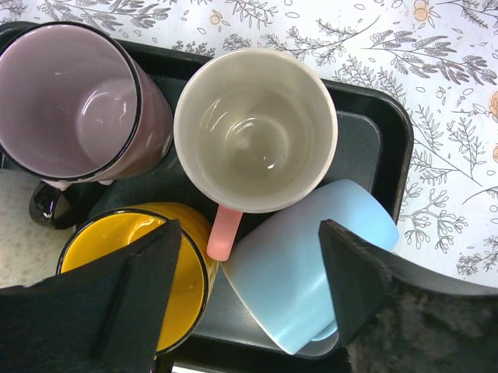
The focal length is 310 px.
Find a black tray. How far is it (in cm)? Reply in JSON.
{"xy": [229, 342], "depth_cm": 25.9}
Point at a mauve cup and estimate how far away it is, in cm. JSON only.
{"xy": [85, 118], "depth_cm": 24.5}
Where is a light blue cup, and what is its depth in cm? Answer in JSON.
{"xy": [274, 270], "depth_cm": 17.9}
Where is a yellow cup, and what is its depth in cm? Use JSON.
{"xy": [185, 311], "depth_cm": 19.3}
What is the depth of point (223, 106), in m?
0.181
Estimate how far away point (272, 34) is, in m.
0.250
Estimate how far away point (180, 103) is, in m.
0.152
